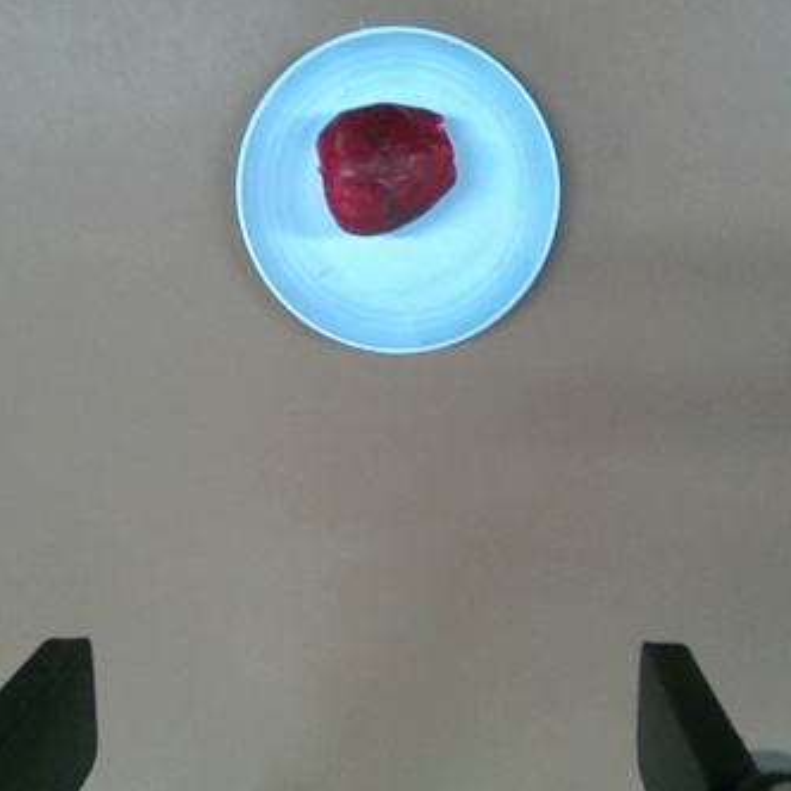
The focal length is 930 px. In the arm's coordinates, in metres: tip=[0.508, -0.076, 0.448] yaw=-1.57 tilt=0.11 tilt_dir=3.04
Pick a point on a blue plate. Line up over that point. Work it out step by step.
Blue plate: pixel (420, 289)
Where the gripper would land: (416, 313)
Error right in the image ~ 0.003 m
Error up in the image ~ 0.016 m
Image right, in the arm's axes = (cos(yaw), sin(yaw)) = (cos(-1.57), sin(-1.57)) = (0.001, -1.000)
Image up, in the arm's axes = (-sin(yaw), cos(yaw)) = (1.000, 0.001)
Move = error right * image right + error up * image up = 0.003 * (0.001, -1.000) + 0.016 * (1.000, 0.001) = (0.016, -0.003) m
New position = tip + move = (0.508, -0.076) + (0.016, -0.003) = (0.524, -0.079) m
Distance to move = sqrt(0.016**2 + (-0.003)**2) = 0.016 m
Lined up before the move (within 0.02 m)? 0.016 < 0.02, so yes
